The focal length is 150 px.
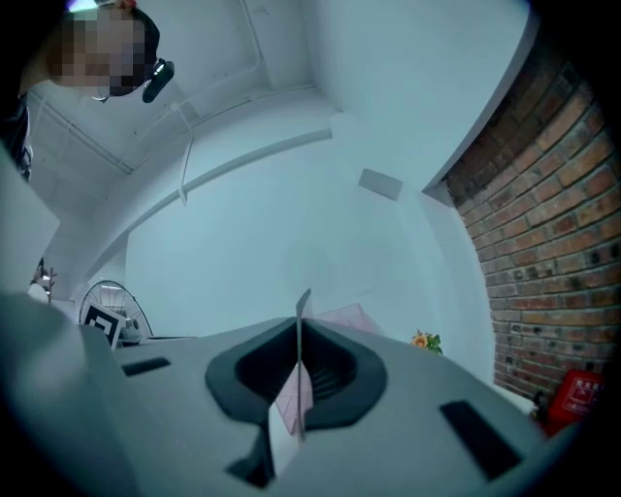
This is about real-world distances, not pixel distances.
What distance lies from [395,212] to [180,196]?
57.28 inches

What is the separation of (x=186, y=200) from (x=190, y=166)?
31.4 cm

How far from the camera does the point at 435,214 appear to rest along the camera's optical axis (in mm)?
533

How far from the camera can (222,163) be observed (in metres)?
0.869

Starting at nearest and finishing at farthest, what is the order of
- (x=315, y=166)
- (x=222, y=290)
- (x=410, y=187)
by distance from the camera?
(x=410, y=187)
(x=222, y=290)
(x=315, y=166)

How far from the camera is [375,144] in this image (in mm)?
657

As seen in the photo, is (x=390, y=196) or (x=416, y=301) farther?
(x=390, y=196)

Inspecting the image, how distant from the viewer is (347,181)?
78.9 centimetres

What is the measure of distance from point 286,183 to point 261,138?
1.518 ft

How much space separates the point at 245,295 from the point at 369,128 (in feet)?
3.807

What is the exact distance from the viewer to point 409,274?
62.4cm

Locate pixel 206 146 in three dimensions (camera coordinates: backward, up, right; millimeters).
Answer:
(-964, 885, -889)

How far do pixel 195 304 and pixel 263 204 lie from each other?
0.716 m

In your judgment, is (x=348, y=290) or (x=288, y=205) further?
(x=288, y=205)

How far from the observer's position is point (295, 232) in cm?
74.3

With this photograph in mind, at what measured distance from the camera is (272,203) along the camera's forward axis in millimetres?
803

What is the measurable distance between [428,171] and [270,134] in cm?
101.4

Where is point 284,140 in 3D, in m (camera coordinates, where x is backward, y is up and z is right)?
(-0.853, 0.728, -0.161)

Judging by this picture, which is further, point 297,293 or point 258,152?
point 258,152

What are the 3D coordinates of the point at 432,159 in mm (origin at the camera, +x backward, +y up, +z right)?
(-426, 351, 492)

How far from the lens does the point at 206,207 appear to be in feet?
2.813

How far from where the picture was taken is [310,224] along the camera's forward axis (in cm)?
74.5

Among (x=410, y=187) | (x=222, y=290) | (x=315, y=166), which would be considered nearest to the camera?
(x=410, y=187)
